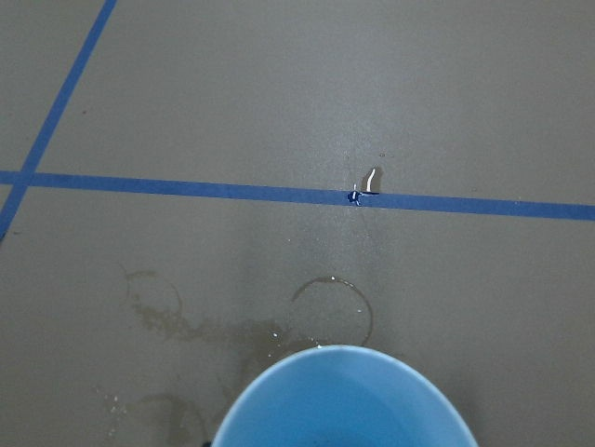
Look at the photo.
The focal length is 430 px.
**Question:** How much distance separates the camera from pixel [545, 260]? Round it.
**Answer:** 0.23 m.

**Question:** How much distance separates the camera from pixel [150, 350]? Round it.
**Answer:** 0.22 m.

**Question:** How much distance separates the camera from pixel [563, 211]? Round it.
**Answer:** 0.25 m.

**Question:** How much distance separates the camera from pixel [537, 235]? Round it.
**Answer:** 0.24 m.

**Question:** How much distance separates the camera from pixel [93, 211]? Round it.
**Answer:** 0.26 m.

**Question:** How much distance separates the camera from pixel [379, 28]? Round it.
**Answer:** 0.32 m.

